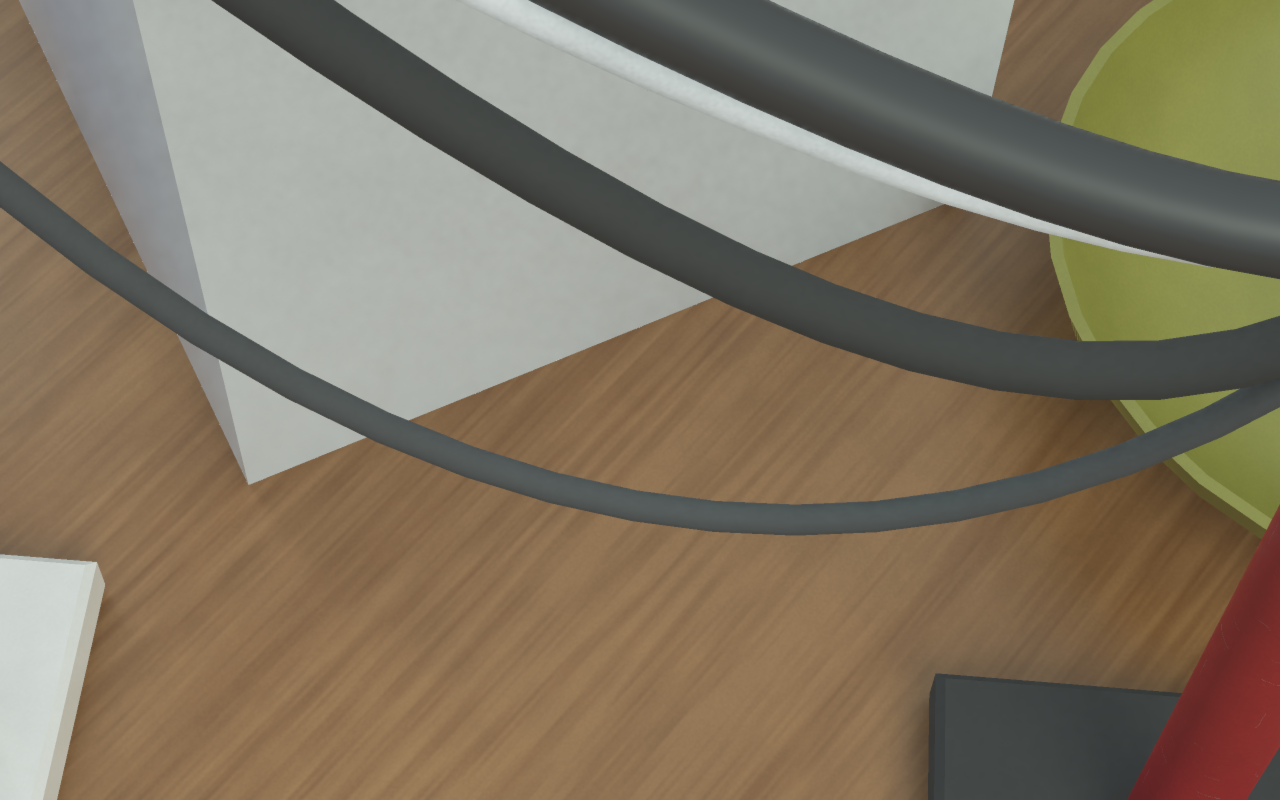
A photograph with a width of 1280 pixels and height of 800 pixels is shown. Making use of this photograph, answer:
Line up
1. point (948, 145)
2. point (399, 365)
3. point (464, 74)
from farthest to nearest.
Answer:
point (399, 365) > point (464, 74) > point (948, 145)

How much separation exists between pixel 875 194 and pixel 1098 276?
0.195 feet

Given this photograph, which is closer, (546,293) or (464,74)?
(464,74)

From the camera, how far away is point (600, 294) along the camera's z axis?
1.847 feet

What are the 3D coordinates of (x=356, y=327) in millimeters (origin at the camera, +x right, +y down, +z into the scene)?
(-64, -16, 526)

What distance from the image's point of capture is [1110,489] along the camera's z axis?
0.562 meters

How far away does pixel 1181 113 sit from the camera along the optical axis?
1.963ft

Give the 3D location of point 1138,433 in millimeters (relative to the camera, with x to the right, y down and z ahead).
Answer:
(112, 8, 526)

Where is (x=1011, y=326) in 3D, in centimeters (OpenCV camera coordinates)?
(9.3, -1.8, 58.7)

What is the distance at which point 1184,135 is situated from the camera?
0.599 meters

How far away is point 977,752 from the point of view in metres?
0.509

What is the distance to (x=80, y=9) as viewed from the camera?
0.499 m

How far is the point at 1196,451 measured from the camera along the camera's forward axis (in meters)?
0.549

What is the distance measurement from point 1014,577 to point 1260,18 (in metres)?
0.166

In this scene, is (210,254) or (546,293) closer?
(210,254)

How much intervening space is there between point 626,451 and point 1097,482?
0.678 feet

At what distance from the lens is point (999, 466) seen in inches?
22.25

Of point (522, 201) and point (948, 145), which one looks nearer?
point (948, 145)

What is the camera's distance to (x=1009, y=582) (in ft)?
1.799

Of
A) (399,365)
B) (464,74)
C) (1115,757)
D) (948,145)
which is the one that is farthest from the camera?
(399,365)

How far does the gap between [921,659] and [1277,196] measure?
0.242m

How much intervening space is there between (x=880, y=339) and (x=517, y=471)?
0.075 m

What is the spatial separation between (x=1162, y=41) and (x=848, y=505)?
24.6 centimetres
